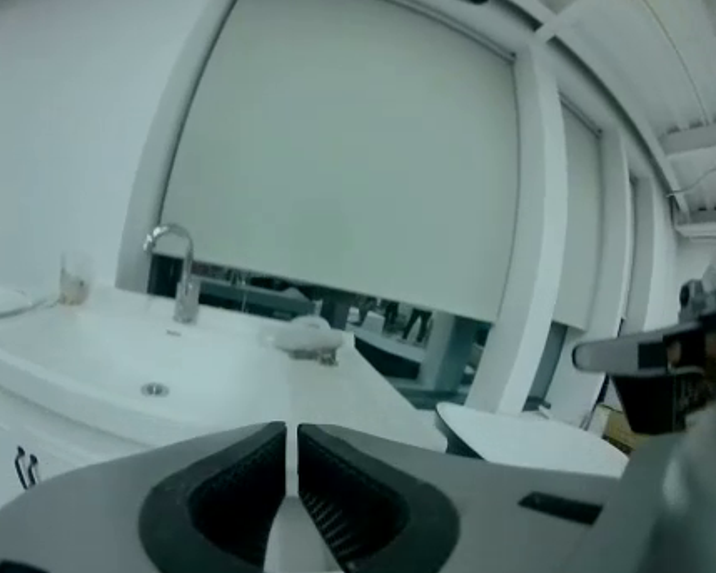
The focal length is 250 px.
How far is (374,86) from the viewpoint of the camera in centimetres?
93.5

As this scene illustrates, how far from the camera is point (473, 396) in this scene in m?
1.211

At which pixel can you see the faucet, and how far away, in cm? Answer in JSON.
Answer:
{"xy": [187, 301], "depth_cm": 53.5}

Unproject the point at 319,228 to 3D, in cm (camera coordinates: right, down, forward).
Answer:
(-13.4, -21.4, 90.1)

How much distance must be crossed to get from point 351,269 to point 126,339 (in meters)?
0.765

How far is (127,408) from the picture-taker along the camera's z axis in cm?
18.3

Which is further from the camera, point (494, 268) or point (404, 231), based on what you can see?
point (494, 268)

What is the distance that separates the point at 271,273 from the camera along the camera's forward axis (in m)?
0.857

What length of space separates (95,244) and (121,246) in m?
0.093

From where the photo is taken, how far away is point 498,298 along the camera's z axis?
3.957 ft

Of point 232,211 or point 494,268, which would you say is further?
point 494,268

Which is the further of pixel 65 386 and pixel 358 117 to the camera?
pixel 358 117

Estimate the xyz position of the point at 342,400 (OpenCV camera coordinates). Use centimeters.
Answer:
(-2.1, 20.1, 42.5)

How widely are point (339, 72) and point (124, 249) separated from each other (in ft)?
3.488

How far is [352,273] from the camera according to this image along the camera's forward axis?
0.957 meters

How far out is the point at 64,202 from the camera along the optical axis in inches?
17.36

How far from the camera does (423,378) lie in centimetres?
160.4

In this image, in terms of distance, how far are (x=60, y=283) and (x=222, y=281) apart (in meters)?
0.956
